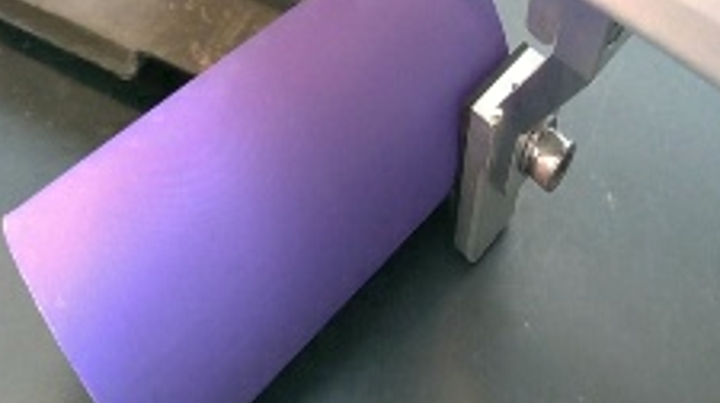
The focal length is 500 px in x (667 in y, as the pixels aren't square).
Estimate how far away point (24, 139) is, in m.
0.160
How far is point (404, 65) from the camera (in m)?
0.109
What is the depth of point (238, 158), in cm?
9.4
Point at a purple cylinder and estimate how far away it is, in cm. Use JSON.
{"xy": [184, 263], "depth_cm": 8.8}
